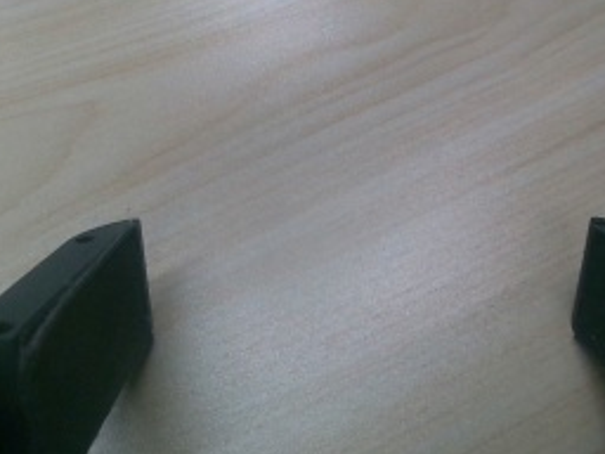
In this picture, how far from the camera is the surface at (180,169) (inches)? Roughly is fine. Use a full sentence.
The distance from the camera to the surface at (180,169) is 5 inches.
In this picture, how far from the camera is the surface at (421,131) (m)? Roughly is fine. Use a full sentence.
Looking through the camera, the surface at (421,131) is about 0.13 metres away.
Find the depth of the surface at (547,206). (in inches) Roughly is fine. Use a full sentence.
Seen from the camera, the surface at (547,206) lies at a depth of 5 inches.
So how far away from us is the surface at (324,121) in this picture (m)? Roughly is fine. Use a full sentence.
In camera coordinates, the surface at (324,121) has a depth of 0.13 metres.
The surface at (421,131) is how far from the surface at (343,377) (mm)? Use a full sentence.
Going straight from the surface at (343,377) to the surface at (421,131) covers 65 millimetres.
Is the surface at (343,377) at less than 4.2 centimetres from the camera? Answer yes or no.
no
